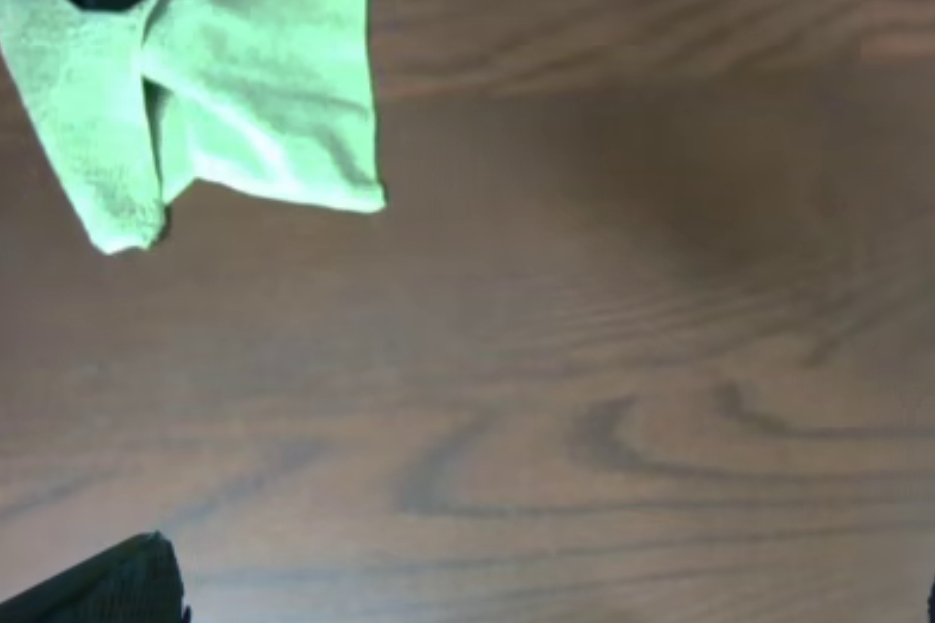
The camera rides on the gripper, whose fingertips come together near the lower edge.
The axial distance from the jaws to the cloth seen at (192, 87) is 338 millimetres.
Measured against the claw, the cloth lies left.
